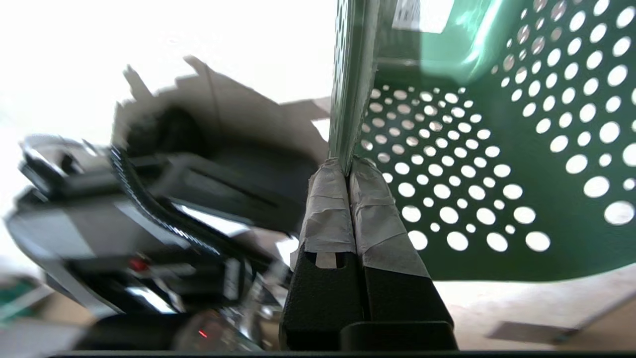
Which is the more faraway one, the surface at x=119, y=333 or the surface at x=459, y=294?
The surface at x=459, y=294
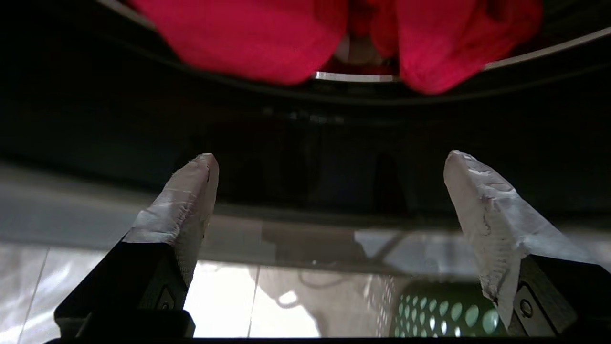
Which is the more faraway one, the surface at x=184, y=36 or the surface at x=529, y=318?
The surface at x=184, y=36
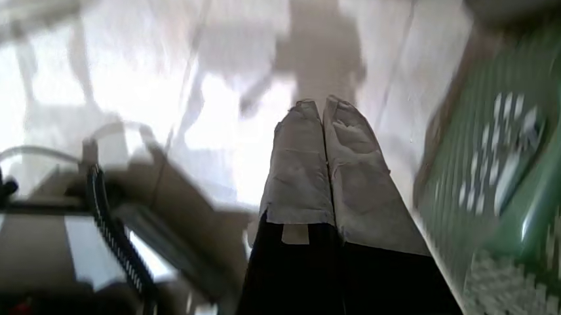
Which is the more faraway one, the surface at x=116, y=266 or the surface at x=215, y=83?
The surface at x=215, y=83
